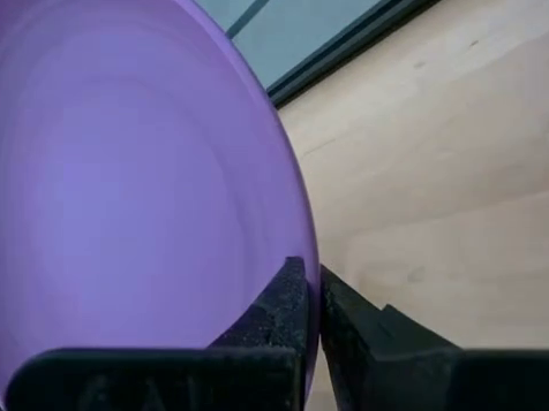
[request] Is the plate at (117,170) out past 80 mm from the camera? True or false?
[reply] true
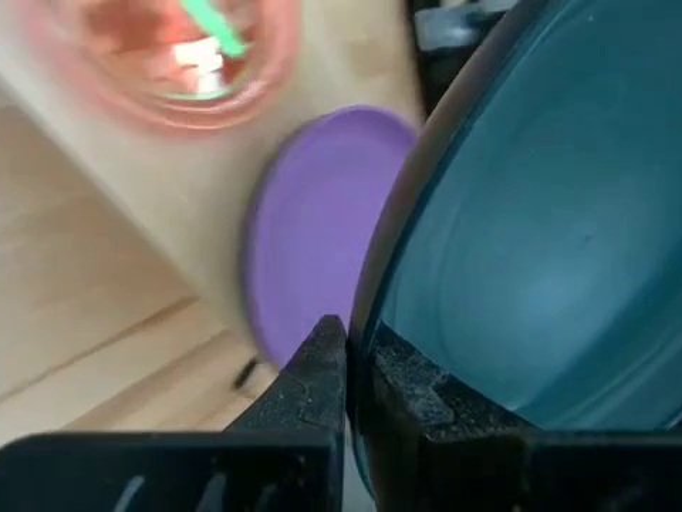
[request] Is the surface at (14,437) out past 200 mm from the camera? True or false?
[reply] true
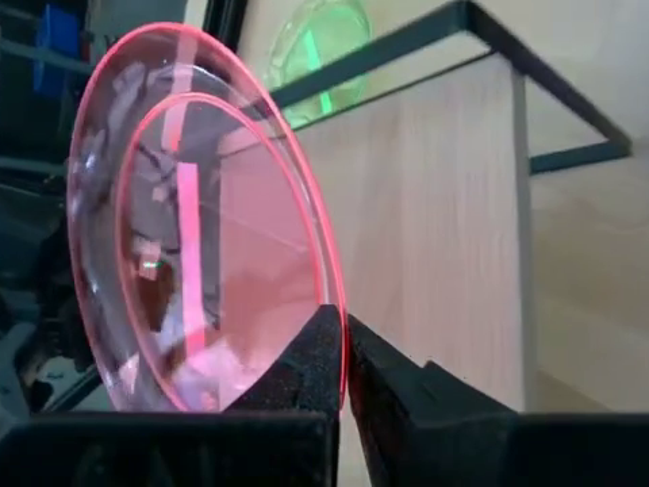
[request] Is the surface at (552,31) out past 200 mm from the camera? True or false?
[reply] true
